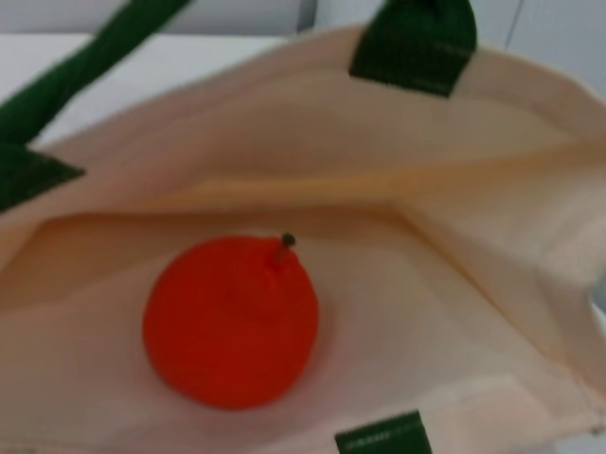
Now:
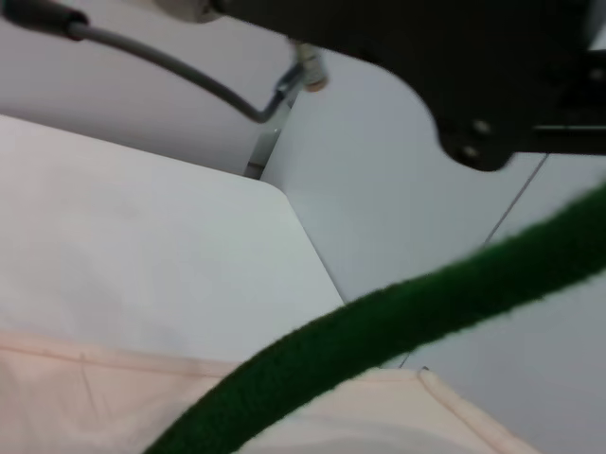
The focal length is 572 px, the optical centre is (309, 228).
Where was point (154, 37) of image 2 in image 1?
out of view
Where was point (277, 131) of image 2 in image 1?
out of view
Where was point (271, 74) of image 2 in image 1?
out of view
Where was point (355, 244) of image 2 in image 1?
hidden
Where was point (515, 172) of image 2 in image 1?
out of view
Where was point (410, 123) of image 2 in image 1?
out of view
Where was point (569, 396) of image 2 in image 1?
out of view
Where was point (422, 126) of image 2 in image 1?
out of view
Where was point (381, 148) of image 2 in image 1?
out of view
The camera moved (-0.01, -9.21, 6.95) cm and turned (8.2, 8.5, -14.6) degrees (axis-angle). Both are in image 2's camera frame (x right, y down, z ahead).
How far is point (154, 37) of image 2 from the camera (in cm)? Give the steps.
In image 1: out of view, so can't triangulate
Depth by eye ≈ 62.4 cm
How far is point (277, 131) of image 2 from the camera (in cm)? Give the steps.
In image 1: out of view, so can't triangulate
Depth by eye ≈ 74.2 cm
